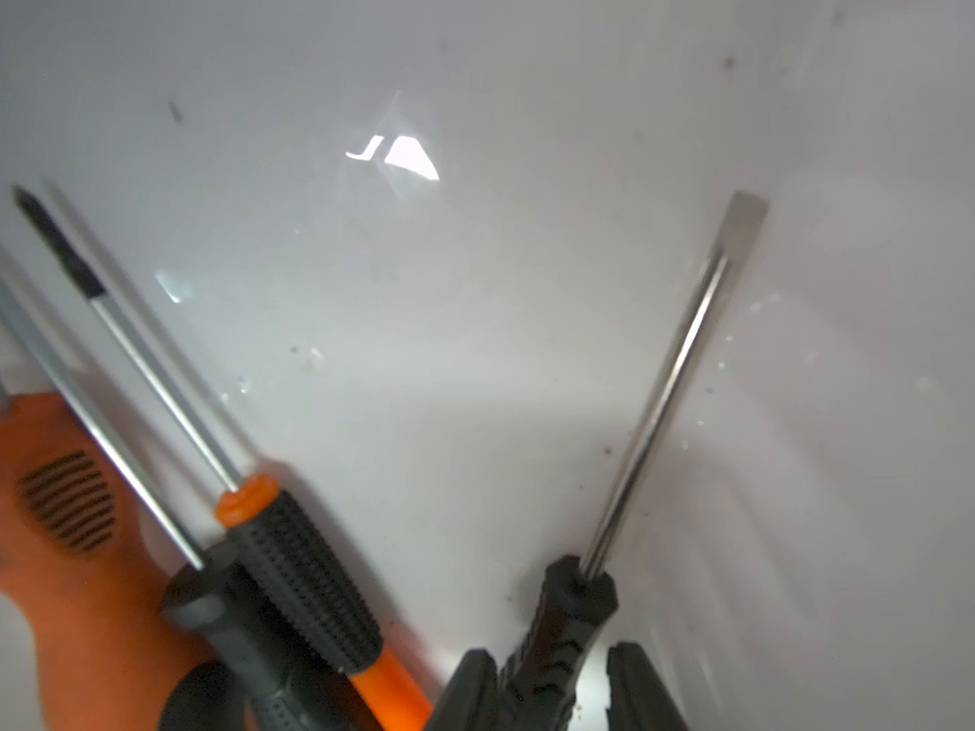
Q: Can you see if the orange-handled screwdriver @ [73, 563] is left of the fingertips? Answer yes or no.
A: yes
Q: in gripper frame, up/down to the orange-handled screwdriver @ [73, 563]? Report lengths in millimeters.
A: up 25 mm
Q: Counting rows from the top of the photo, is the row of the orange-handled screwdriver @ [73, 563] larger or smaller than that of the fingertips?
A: smaller
